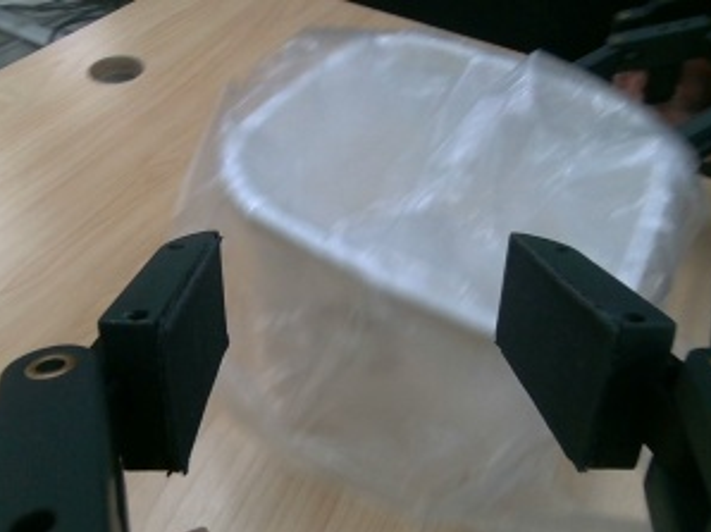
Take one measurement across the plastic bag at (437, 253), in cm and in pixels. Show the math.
Physical size ≈ 20.4 cm
Edge pixels: (393, 504), (475, 46)
Size in pixels = √((475 − 393)² + (504 − 46)²) = 465 px
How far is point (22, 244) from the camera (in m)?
0.336
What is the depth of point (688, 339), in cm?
31.5
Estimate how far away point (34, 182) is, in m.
0.372
